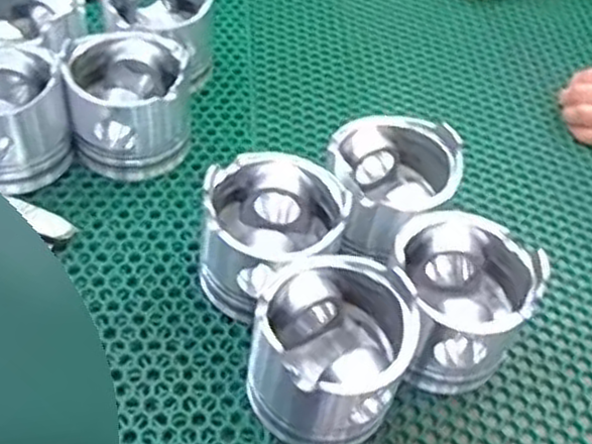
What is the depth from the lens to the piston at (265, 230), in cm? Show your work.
Edge pixels: (246, 153), (246, 323)
Actual size across the view ~ 11.5 cm
Size in pixels = 323 - 153 = 170 px
Focal length ~ 750 px
Depth = focal length * actual size / size in pixels = 750 * 11.5 / 170 = 50.7 cm
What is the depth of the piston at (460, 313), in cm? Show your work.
Edge pixels: (457, 210), (457, 395)
Actual size across the view ~ 12.1 cm
Size in pixels = 395 - 210 = 185 px
Depth = focal length * actual size / size in pixels = 750 * 12.1 / 185 = 49.1 cm
